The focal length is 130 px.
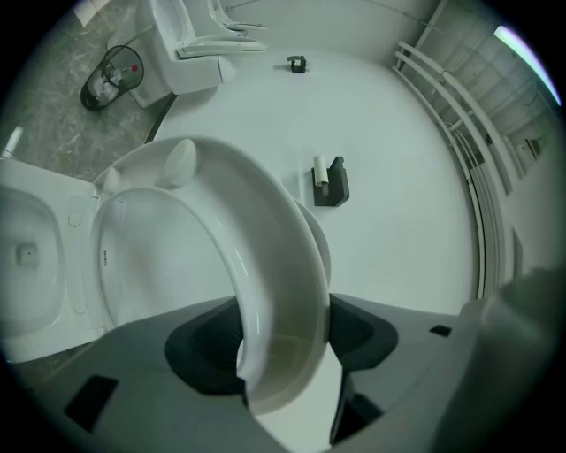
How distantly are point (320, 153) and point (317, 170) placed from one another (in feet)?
0.631

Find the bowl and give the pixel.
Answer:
(31,249)

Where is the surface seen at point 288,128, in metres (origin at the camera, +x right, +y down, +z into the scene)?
(0.026, -0.506, 0.582)

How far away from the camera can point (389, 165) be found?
577 millimetres

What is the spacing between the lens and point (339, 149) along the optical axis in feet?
1.877

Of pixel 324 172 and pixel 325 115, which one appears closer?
pixel 324 172

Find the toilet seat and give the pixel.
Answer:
(264,266)

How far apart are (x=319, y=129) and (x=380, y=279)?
77.8 centimetres

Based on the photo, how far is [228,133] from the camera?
56.7 cm

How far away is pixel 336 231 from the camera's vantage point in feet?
1.672

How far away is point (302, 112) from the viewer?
0.607m

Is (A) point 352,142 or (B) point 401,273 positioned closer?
(B) point 401,273

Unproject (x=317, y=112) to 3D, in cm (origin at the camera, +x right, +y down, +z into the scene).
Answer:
(19.7, -66.5, 61.2)

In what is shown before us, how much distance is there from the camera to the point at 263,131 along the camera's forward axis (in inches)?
22.61

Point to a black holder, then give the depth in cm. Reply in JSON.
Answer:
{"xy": [332, 183], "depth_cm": 50.8}

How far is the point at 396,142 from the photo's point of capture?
61.1 cm

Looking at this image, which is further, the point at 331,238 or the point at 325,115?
the point at 325,115

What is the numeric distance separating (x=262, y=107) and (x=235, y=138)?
0.278 meters

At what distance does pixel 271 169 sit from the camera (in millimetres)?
540

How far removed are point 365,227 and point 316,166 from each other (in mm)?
326
